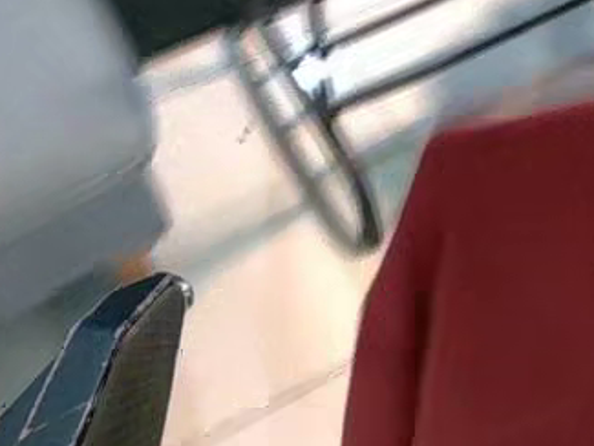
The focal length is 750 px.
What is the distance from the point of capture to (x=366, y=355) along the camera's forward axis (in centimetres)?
26.6

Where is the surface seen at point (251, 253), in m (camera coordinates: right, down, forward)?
(-0.061, 0.041, 1.025)

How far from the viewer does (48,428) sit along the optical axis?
7.6 cm

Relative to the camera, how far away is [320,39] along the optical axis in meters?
0.810

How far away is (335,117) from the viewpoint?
909mm

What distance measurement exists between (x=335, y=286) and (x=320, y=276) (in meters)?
0.024

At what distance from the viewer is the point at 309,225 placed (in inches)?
40.67

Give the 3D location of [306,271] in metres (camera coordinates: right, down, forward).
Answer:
(0.014, 0.065, 0.996)

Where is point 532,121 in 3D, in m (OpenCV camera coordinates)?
(0.057, -0.024, 0.172)

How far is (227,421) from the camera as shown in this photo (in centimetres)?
91.4

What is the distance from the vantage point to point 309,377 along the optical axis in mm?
922

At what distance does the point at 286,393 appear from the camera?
917 millimetres

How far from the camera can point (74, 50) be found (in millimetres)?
786
